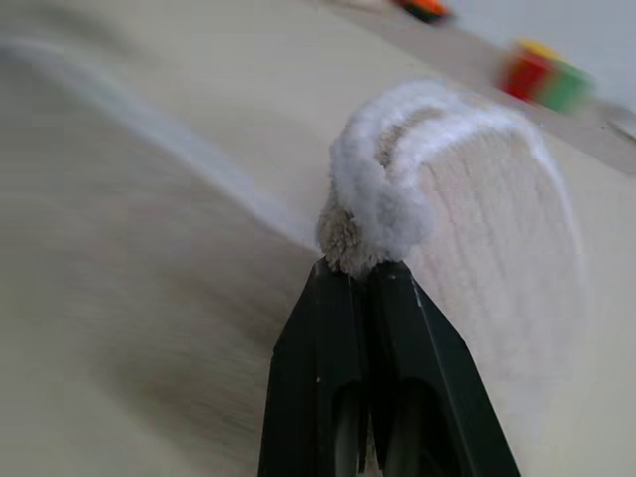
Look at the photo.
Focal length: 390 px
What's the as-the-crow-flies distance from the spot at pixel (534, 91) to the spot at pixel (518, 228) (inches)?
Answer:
15.8 inches
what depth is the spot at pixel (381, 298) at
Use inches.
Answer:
2.7 inches
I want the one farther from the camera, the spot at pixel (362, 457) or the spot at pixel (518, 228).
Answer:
the spot at pixel (518, 228)
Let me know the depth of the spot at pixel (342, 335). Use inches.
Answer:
2.5 inches
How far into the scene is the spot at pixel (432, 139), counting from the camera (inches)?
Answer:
4.0 inches
